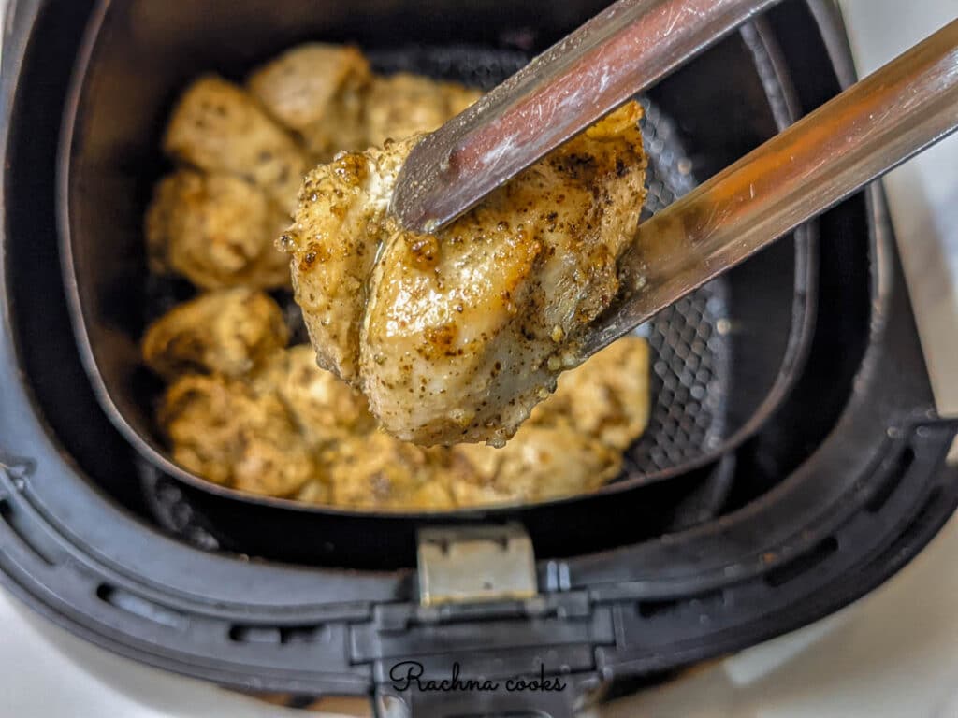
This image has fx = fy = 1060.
| the chicken piece at (465,283) depth from viewpoint (cm) | 20.6 |
| depth at pixel (47,518) (cm) | 25.3 |
| far object the basket latch vs pixel (833,243) | pixel (833,243) |
